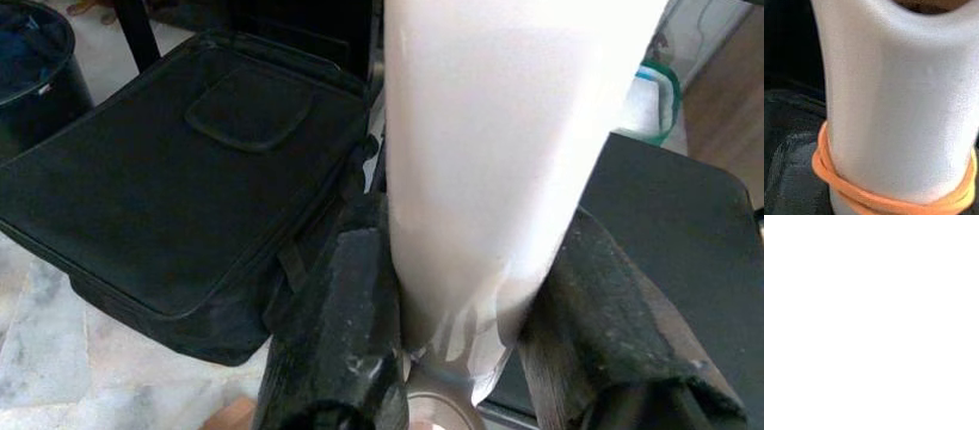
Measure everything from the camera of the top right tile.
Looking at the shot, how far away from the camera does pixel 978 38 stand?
5.7 cm

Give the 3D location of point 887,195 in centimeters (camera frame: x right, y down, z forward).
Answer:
(0.2, 1.3, 5.9)

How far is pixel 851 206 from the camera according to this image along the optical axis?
0.202 ft

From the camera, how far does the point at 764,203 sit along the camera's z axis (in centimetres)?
7.1

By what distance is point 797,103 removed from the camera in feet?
3.34

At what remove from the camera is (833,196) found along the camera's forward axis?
0.213 feet

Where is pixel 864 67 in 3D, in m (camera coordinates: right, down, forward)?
(-0.001, -0.006, 0.057)

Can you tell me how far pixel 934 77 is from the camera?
5.7cm

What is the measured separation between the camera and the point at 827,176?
61 millimetres

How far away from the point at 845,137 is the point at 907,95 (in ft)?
0.03

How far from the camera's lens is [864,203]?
59 mm

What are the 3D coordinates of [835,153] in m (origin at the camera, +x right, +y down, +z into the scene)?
(-0.005, 0.007, 0.060)

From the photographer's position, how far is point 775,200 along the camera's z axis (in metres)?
0.07
